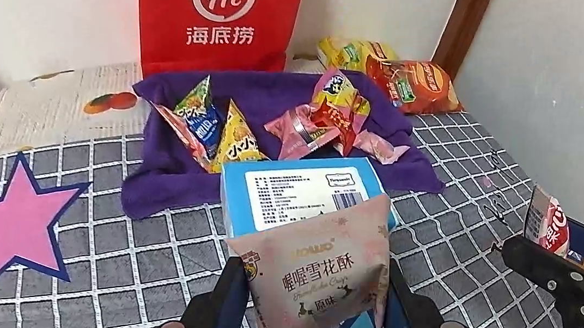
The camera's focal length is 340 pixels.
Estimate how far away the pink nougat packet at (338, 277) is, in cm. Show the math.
True size ≈ 4.8 cm
Edges: (254, 302), (388, 263)
Size in the image = √((388 − 254)² + (302 − 263)²) = 140 px
Distance from the camera = focal length × true size / size in the image = 340 × 4.8 / 140 = 11.7 cm
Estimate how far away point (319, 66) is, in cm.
61.5
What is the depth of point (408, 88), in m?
0.54
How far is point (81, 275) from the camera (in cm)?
24.9
